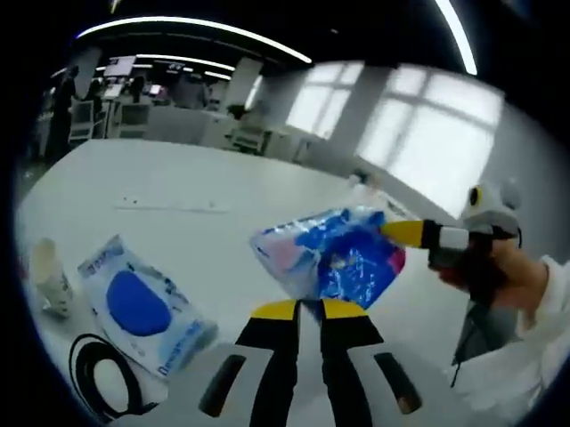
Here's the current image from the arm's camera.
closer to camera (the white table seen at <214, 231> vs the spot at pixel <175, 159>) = white table seen at <214, 231>
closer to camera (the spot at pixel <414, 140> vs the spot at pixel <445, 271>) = spot at pixel <445, 271>
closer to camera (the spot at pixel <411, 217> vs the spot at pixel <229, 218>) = spot at pixel <229, 218>
